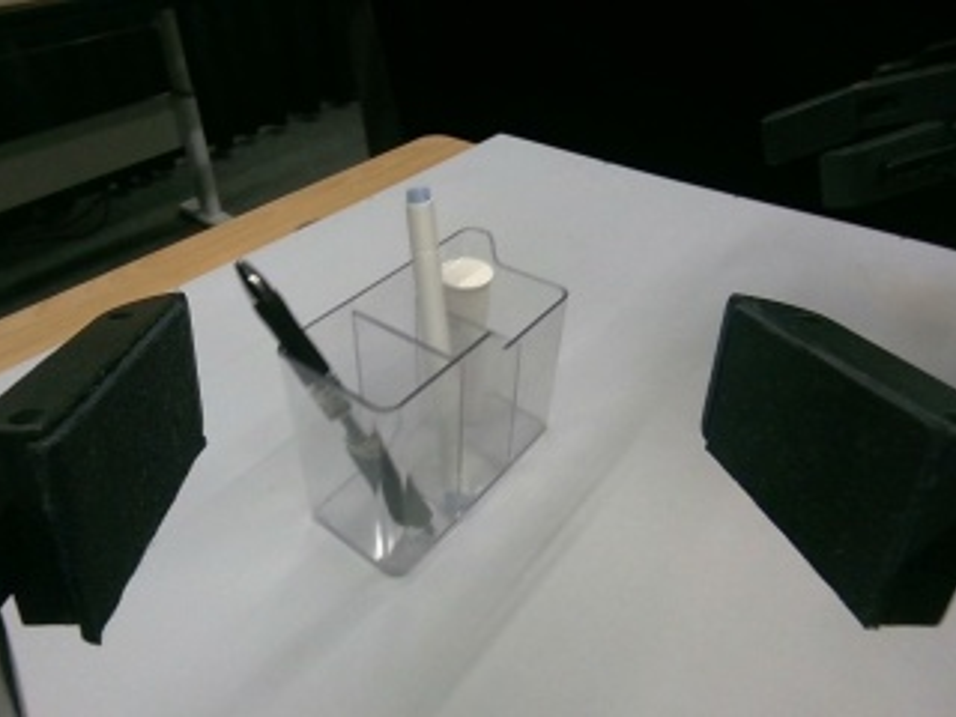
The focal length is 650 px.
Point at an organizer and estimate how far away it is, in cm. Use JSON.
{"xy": [425, 416], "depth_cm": 24.0}
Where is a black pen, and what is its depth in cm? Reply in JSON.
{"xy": [407, 509], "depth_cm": 26.7}
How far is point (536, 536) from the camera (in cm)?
30.1
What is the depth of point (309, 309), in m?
0.454
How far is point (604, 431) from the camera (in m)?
0.353
